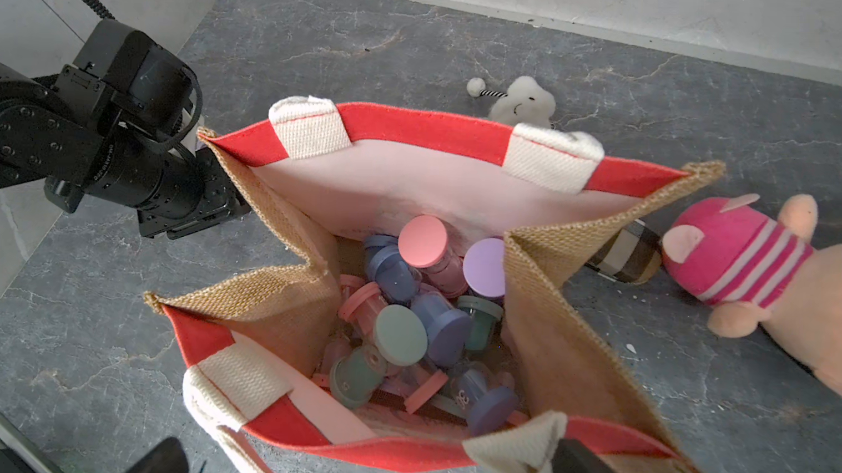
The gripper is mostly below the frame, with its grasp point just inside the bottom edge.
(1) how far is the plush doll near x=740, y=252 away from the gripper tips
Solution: around 35.3 cm
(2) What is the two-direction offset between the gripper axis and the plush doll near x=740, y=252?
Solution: right by 28.6 cm, then down by 5.0 cm
